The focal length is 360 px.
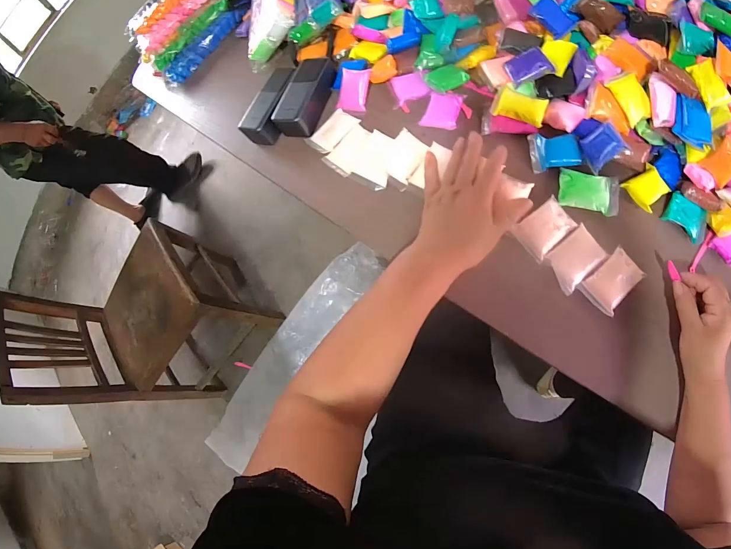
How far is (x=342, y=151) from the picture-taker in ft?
1.608

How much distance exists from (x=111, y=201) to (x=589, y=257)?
5.859 feet

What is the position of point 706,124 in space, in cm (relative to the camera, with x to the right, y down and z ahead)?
(40.0, -18.3, 26.0)

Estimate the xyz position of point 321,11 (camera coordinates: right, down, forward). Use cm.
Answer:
(-9.8, -45.8, 51.4)

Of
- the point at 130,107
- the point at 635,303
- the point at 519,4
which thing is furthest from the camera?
the point at 130,107

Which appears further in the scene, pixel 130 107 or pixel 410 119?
pixel 130 107

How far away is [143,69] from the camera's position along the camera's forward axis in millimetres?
830

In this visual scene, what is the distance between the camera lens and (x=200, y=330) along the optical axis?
1320 millimetres

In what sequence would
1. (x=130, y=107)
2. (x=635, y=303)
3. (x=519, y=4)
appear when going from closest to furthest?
(x=635, y=303)
(x=519, y=4)
(x=130, y=107)

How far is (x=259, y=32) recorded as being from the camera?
560 millimetres

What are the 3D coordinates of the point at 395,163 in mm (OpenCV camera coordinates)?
(36, -143, 454)

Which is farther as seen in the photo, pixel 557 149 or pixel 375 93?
pixel 375 93

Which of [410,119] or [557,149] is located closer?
[557,149]

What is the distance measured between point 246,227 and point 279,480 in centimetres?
124.9

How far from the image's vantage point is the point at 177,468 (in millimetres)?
1216

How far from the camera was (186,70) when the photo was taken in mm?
689

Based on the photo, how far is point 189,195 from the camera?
1.474 meters

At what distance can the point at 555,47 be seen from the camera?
1.209 feet

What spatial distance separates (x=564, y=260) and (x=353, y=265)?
690 millimetres

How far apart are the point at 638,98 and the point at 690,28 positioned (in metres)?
0.141

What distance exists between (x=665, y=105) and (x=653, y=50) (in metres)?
0.093

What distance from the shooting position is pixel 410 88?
1.536 ft

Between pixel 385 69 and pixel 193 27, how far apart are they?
574 millimetres
